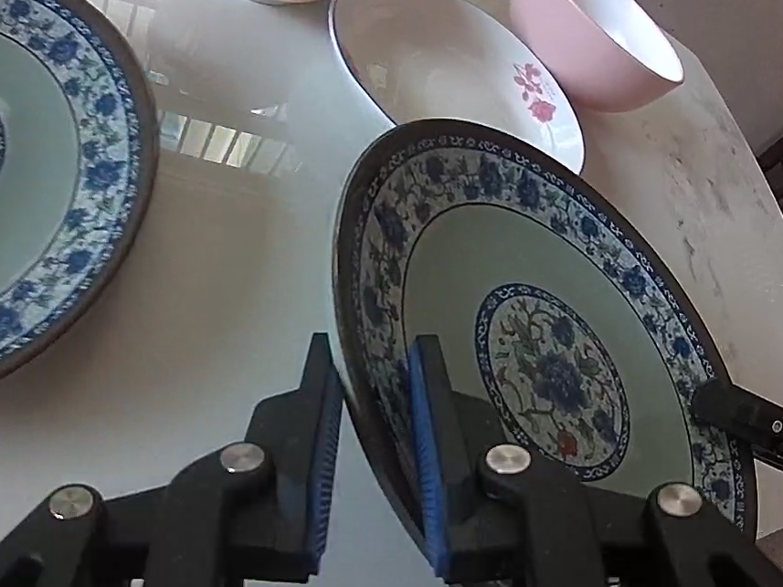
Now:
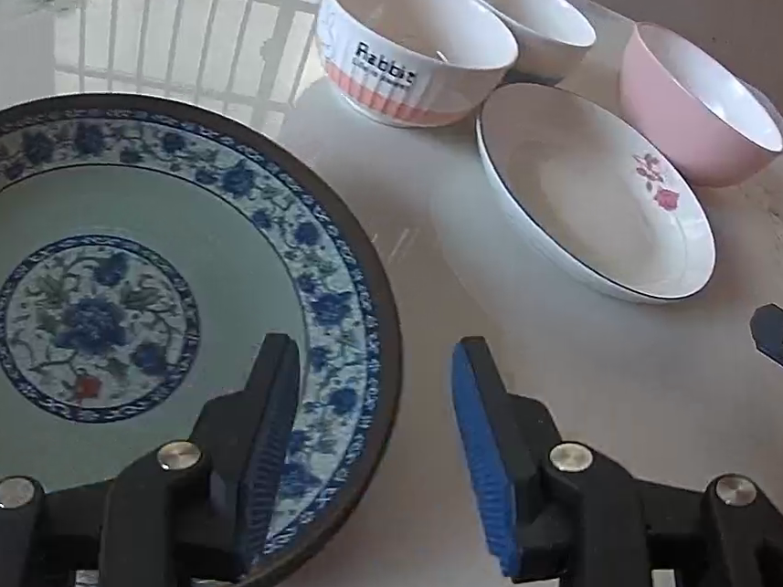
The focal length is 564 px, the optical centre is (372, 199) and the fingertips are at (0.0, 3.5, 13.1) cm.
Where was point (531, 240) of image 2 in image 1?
[364, 118]
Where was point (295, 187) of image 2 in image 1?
[109, 61]
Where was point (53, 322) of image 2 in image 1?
out of view
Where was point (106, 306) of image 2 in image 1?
out of view
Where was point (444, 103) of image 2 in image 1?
out of view
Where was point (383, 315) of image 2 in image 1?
[141, 185]
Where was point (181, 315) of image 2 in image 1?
out of view
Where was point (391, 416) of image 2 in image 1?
[107, 280]
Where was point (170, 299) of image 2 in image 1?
out of view
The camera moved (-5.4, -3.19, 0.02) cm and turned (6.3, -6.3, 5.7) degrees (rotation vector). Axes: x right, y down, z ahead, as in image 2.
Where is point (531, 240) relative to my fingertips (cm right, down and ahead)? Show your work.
Same point in image 1: (364, 118)
Lens distortion: small
Corrected for the turn = (364, 118) rotated by (-6.3, 6.3, -5.7) degrees = (421, 178)
Parallax in x = 421 − 531 = -110 px
Pixels from centre = 421 − 372 = 49 px
Depth = (focal length × move right − pixels from centre × move ahead) / parallax = (564 × (-5.4) − 49 × 0.02) / (-110) = (-3045.6 − 0.98) / (-110) = -3046.58 / (-110) = 27.7 cm
Right of the camera ≈ 8.0 cm
Down from the camera ≈ 2.1 cm
Offset = (right, down, depth) − fingertips = (8.0, 2.1, 27.7) − (0.0, 3.5, 13.1) = (8.0, -1.4, 14.6) cm
Between the fingers? no
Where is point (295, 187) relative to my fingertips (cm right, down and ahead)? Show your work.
Same point in image 1: (109, 61)
Lens distortion: too large to triangulate
Depth ≈ 21.1 cm
Right of the camera = (x − centre x) × depth / focal length = (295 − 372) × 21.1 / 564 = -2.9 cm
Down from the camera = (y − centre y) × depth / focal length = (187 − 199) × 21.1 / 564 = -0.4 cm
Offset = (right, down, depth) − fingertips = (-2.9, -0.4, 21.1) − (0.0, 3.5, 13.1) = (-2.9, -3.9, 8.0) cm
Between the fingers? no
